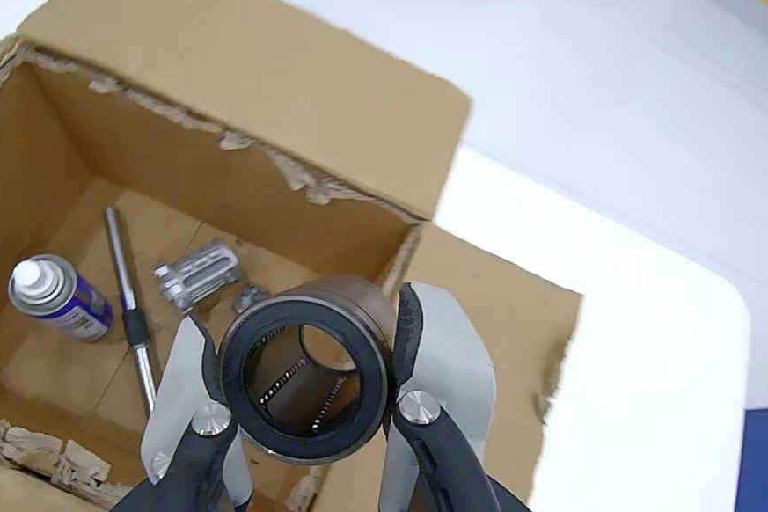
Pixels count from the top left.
Edge to edge, how wide is the blue spray can? (in millimetres) Answer: 40
camera to the blue spray can distance pls
(in millimetres) Answer: 266
